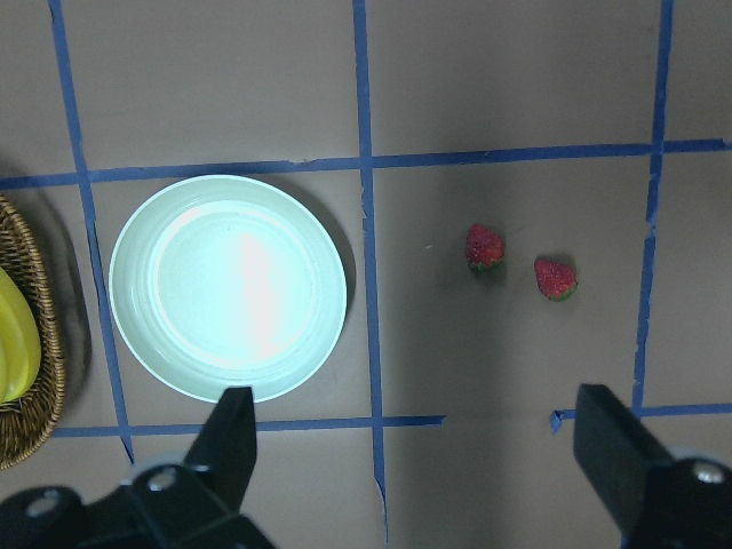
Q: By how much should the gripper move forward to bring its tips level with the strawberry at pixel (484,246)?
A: About 11.0 inches.
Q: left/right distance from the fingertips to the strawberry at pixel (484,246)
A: 2.8 inches right.
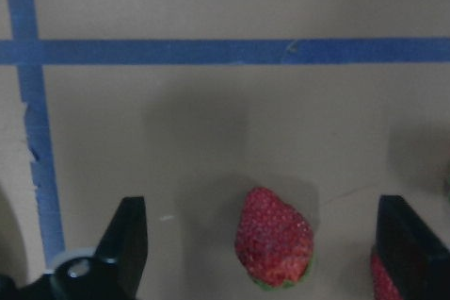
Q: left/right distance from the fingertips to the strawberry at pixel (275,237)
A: 0.2 inches right.
